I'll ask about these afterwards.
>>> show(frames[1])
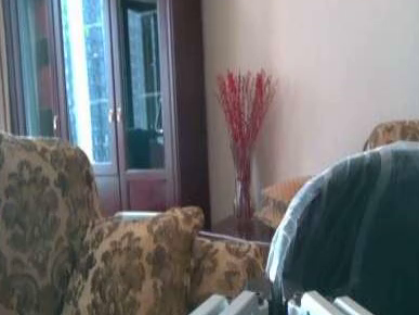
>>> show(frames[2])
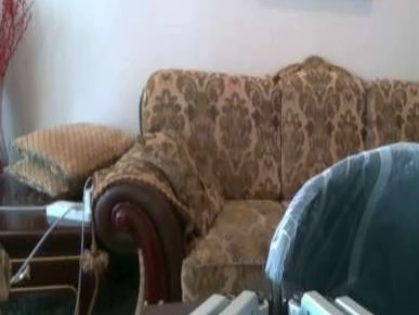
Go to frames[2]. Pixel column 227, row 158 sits 1.89 m from the camera.
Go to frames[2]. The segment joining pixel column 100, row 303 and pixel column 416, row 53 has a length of 2.22 m.
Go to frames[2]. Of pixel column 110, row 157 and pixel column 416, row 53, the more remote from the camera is pixel column 416, row 53.
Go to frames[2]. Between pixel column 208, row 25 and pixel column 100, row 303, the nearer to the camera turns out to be pixel column 100, row 303.
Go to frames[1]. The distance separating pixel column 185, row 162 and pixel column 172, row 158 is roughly 0.10 m.
